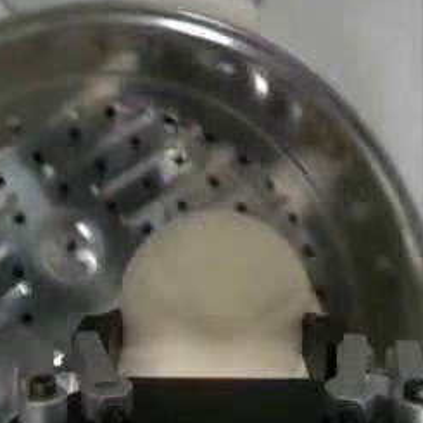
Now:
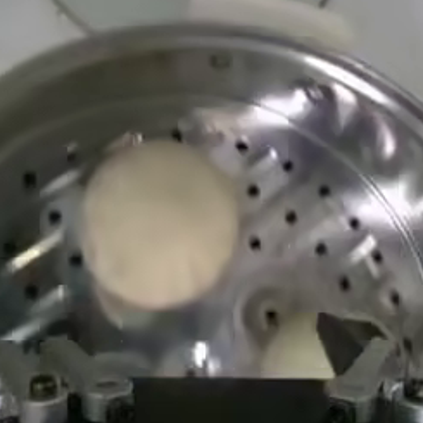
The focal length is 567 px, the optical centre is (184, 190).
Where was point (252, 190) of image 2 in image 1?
[180, 160]
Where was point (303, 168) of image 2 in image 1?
[224, 139]
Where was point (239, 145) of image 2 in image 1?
[167, 121]
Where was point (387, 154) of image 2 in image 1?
[293, 121]
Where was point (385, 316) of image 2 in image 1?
[301, 270]
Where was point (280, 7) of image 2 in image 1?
out of view
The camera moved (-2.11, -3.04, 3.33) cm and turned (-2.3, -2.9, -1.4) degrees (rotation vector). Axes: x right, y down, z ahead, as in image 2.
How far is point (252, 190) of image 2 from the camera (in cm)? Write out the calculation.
In image 1: (180, 160)
Lens distortion: small
With the camera's turn undone = (180, 160) rotated by (2.3, 2.9, 1.4) degrees = (210, 137)
Parallax in y = 137 − 190 = -53 px
Pixels from centre = 137 − 190 = -53 px
Depth = (focal length × move down − pixels from centre × move ahead) ÷ parallax = (567 × (-3.04) − (-53) × 3.33) ÷ (-53) = (-1723.68 − (-176.49)) ÷ (-53) = -1547.19 ÷ (-53) = 29.2 cm
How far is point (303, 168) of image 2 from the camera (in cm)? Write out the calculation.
In image 1: (224, 139)
Lens distortion: small
With the camera's turn undone = (224, 139) rotated by (2.3, 2.9, 1.4) degrees = (255, 117)
Parallax in y = 117 − 168 = -51 px
Pixels from centre = 117 − 190 = -73 px
Depth = (focal length × move down − pixels from centre × move ahead) ÷ parallax = (567 × (-3.04) − (-73) × 3.33) ÷ (-51) = (-1723.68 − (-243.09)) ÷ (-51) = -1480.59 ÷ (-51) = 29.0 cm
